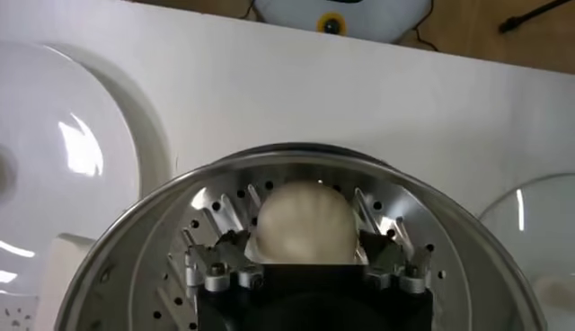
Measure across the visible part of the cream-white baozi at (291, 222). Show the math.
Physical span ≈ 7.8 cm
Edges: (257, 221), (356, 224)
Span in pixels = √((356 − 257)² + (224 − 221)²) = 99 px
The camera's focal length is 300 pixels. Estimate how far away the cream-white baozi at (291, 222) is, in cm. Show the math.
Depth = focal length × physical span ÷ span in pixels = 300 × 7.8 ÷ 99 = 23.6 cm
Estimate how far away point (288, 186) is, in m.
0.242
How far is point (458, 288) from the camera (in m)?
0.235
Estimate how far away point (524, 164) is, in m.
0.372
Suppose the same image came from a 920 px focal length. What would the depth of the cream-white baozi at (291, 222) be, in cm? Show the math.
Depth = focal length × physical span ÷ span in pixels = 920 × 7.8 ÷ 99 = 72.5 cm
